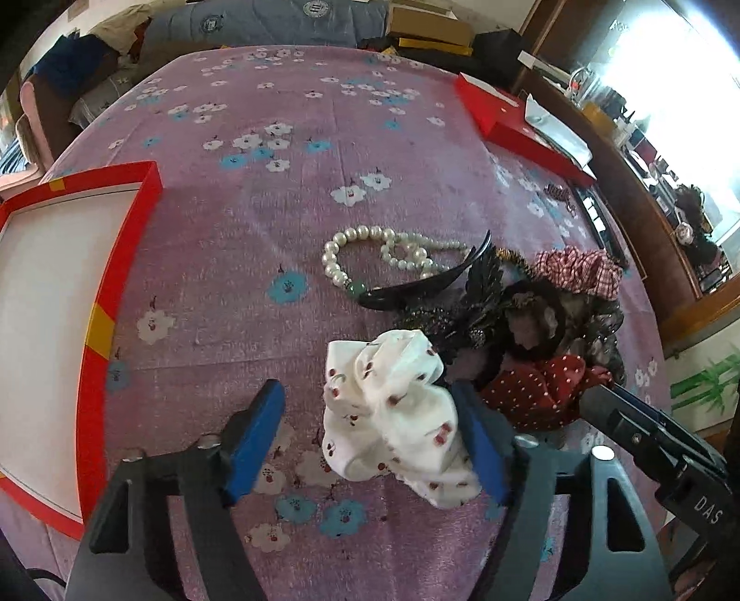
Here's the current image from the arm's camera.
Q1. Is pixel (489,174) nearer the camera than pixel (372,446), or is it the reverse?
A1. pixel (372,446)

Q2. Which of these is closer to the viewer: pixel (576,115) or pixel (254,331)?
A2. pixel (254,331)

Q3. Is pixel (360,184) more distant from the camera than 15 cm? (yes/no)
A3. Yes.

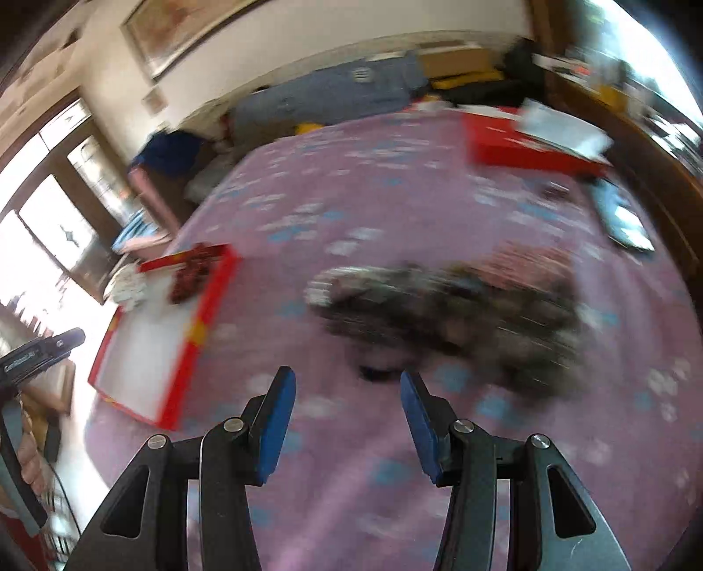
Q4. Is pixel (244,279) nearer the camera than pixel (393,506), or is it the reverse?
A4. pixel (393,506)

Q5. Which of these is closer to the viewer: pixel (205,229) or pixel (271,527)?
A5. pixel (271,527)

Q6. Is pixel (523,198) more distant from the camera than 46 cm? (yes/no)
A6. No.

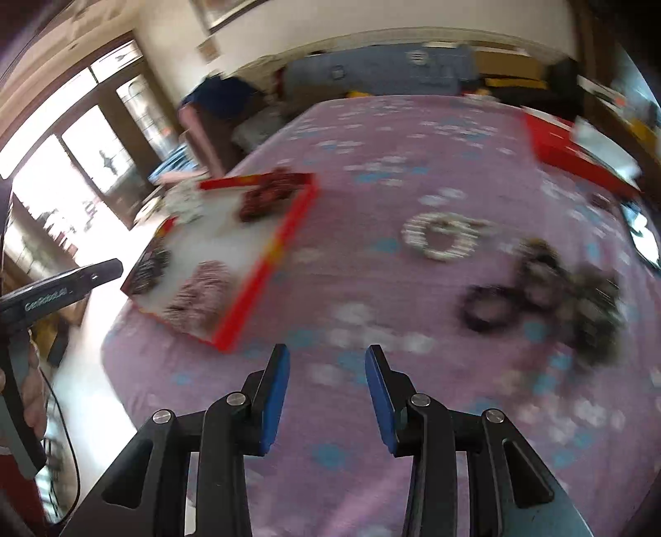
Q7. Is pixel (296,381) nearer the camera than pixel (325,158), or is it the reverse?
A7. pixel (296,381)

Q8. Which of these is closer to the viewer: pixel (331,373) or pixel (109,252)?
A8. pixel (331,373)

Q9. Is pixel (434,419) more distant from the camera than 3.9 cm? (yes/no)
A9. Yes.

